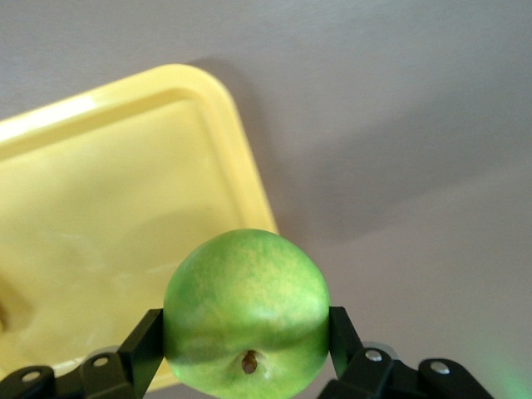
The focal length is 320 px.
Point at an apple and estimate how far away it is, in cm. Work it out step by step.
Position in the image: (246, 307)
Edge pixels: (163, 313), (327, 313)
Size in pixels = 327 − 163 = 164 px
True size ≈ 7.3 cm
Depth = focal length × true size ÷ size in pixels = 320 × 7.3 ÷ 164 = 14.2 cm
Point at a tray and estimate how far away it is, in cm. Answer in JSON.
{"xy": [125, 174], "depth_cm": 24.7}
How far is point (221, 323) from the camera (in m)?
0.13
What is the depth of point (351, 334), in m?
0.12
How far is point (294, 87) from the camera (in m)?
0.24
